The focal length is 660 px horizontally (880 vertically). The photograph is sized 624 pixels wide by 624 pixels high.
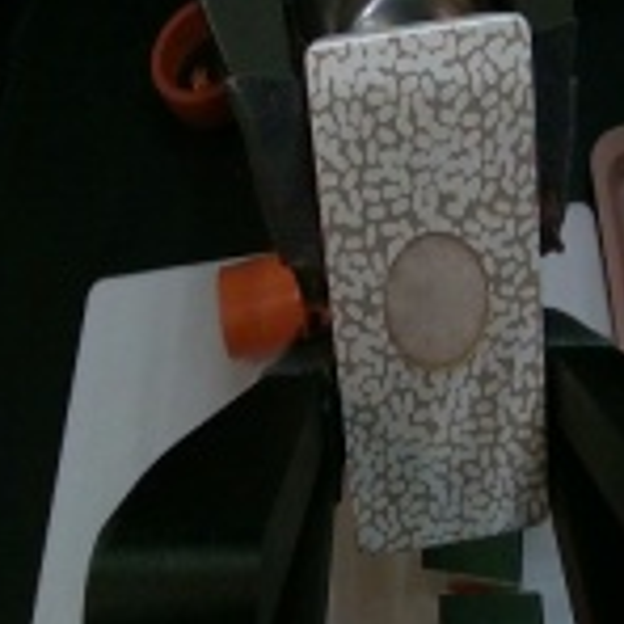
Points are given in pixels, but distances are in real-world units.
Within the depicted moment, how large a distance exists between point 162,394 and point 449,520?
24.8 centimetres

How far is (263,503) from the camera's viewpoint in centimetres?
8.1

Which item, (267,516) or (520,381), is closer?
(267,516)

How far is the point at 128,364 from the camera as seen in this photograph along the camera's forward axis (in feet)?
1.16

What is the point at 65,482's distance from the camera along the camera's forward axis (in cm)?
33.6

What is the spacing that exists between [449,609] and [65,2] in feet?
1.42

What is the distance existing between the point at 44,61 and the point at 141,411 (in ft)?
0.78

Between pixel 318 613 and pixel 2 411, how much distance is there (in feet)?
0.98

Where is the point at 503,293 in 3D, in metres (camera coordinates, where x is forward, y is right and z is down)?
(0.104, 0.031, -0.002)

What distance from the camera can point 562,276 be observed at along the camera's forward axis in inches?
12.09

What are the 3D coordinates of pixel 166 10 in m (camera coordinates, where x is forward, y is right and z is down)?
(0.468, -0.101, -0.158)

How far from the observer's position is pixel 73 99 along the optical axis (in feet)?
1.48

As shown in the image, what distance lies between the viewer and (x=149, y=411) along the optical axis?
339 millimetres

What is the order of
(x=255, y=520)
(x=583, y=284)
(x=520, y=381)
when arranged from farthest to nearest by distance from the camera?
1. (x=583, y=284)
2. (x=520, y=381)
3. (x=255, y=520)

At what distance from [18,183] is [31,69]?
8.1 cm

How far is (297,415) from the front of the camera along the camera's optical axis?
0.327 ft

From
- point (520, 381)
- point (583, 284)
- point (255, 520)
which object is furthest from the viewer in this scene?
point (583, 284)

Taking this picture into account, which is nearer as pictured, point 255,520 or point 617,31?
point 255,520

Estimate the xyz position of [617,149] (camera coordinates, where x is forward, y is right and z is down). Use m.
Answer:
(0.316, 0.154, -0.061)

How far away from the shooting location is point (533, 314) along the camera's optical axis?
0.10m

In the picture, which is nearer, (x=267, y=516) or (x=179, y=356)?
(x=267, y=516)

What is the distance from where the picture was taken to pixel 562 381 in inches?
4.11

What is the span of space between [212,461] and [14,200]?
0.38 metres
